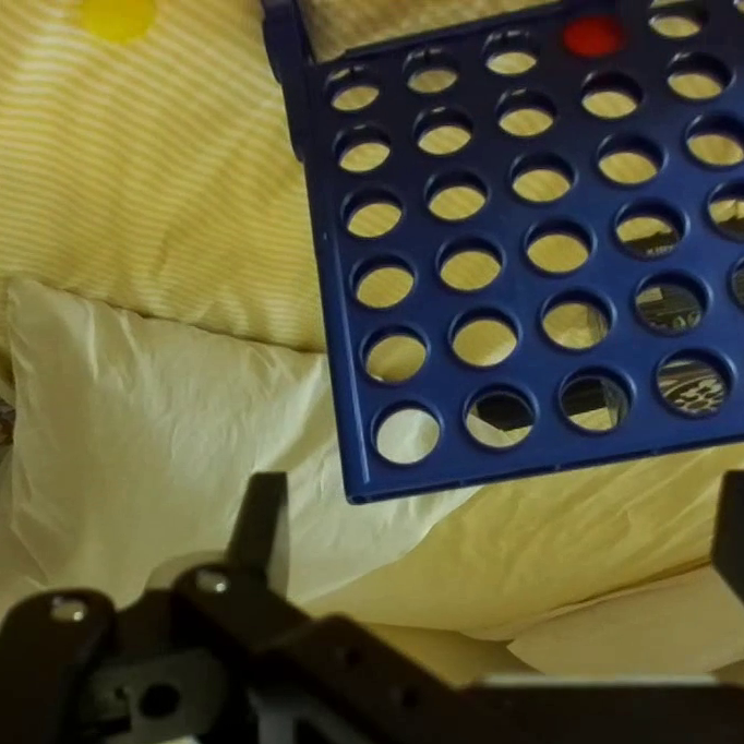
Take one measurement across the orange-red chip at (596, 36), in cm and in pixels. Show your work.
Actual size ≈ 2.4 cm
Opposite edges: (563, 36), (623, 36)
Size in the image = 623 - 563 = 60 px
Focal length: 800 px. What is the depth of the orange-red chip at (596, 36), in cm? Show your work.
Distance = focal length * actual size / size in the image = 800 * 2.4 / 60 = 32.0 cm
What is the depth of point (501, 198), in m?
0.32
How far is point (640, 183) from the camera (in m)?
0.31
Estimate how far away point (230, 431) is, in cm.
57.6
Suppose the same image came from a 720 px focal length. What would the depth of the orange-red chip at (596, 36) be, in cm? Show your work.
Distance = focal length * actual size / size in the image = 720 * 2.4 / 60 = 28.8 cm
